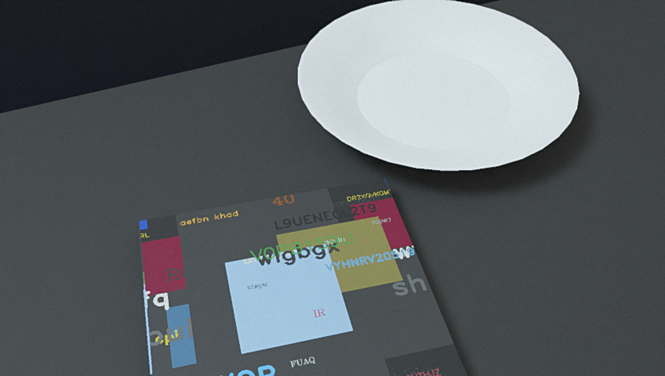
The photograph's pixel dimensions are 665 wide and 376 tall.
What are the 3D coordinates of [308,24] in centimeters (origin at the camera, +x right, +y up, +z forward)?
(-2.3, 16.0, 71.9)

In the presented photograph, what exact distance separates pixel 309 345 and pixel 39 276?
149 mm

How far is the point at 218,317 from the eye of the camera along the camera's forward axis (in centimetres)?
35.0

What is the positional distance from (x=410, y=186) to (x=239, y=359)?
150 millimetres

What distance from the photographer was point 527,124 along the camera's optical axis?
0.45 meters

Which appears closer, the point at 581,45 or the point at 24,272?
the point at 24,272

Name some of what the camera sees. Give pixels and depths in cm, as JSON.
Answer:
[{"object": "plate", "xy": [437, 84], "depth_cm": 48.8}]

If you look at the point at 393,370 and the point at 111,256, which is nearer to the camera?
the point at 393,370

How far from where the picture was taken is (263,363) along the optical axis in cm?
33.3

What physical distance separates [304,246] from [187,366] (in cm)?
8.7

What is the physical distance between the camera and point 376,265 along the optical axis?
372mm

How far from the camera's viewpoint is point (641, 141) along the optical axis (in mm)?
455

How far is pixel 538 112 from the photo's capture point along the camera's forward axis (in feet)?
1.49

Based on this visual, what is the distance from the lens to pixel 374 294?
14.16 inches

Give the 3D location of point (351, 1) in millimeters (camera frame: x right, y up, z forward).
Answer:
(19, 183, 719)

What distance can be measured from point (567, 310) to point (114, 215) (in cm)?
24.8

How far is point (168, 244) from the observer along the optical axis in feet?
1.25

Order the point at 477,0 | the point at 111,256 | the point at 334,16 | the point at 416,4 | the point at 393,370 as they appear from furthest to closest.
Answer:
the point at 477,0
the point at 334,16
the point at 416,4
the point at 111,256
the point at 393,370
